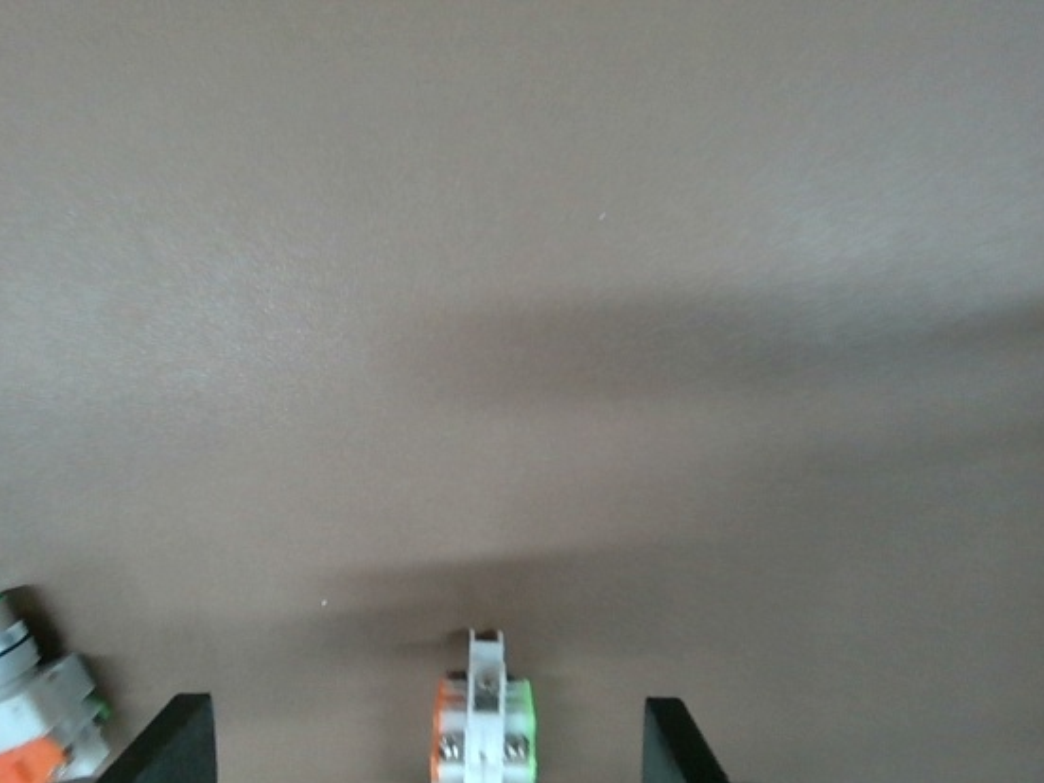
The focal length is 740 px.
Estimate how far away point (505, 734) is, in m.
0.214
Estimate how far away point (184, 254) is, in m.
0.218
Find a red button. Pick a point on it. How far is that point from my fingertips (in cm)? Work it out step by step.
Where the fingertips would meet: pixel (429, 739), depth: about 16.4 cm
Red button: pixel (483, 768), depth: about 21.0 cm
Ahead = object depth - fingertip depth = 21.0 - 16.4 = 4.6 cm
Right of the fingertips: about 1.3 cm
Down from the fingertips: about 2.6 cm
Total distance = sqrt(ahead^2 + right^2 + down^2) = sqrt(4.6^2 + 1.3^2 + 2.6^2) = 5.4 cm
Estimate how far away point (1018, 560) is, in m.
0.240
